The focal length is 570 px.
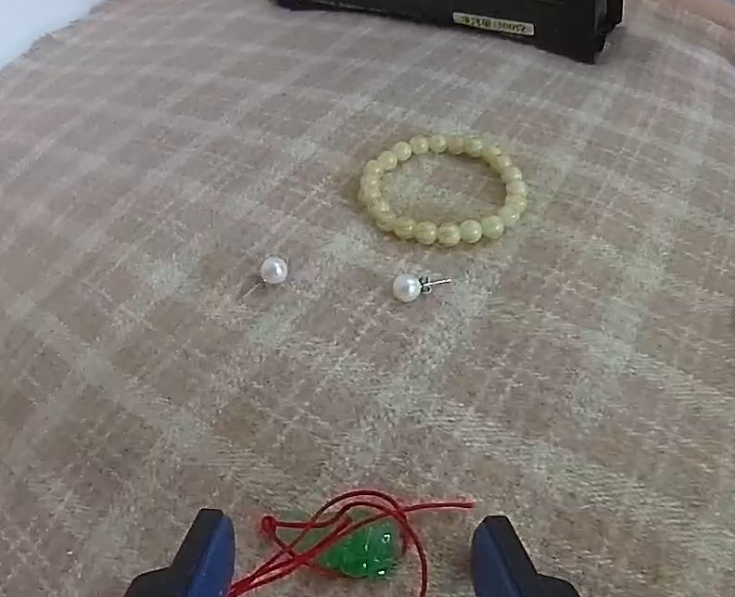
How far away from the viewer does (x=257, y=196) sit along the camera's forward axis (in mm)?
213

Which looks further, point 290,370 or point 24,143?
point 24,143

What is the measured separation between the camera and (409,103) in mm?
247

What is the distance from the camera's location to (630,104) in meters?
0.239

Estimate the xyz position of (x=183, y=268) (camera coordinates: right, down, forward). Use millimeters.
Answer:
(-64, -12, 193)

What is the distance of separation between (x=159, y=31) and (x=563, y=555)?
1.301 feet

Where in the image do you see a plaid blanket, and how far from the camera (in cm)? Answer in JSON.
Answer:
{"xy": [18, 286], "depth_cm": 20.0}

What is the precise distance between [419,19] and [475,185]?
166 mm

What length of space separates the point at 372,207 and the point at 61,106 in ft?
0.758

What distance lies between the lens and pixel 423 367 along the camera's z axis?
0.156m

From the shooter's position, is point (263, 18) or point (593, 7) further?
point (263, 18)

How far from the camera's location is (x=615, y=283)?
0.170 m

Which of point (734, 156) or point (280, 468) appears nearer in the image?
point (280, 468)

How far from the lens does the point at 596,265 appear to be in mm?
175

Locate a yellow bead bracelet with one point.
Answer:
(441,189)

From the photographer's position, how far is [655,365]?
0.486 ft

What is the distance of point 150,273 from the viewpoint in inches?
7.60

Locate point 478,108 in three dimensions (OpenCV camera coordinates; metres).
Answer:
(0.049, -0.085, 0.241)

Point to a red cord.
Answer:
[365,555]

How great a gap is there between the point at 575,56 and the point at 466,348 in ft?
0.671
